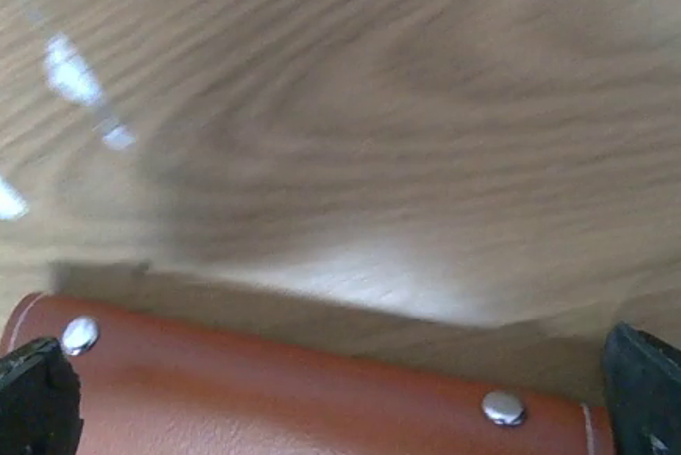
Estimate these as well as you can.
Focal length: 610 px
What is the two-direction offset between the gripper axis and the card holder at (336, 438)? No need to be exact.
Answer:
left: 0 cm, down: 1 cm
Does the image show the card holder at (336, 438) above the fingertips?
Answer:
no
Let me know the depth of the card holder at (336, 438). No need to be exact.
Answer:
10 cm
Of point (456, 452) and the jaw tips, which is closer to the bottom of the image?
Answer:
point (456, 452)
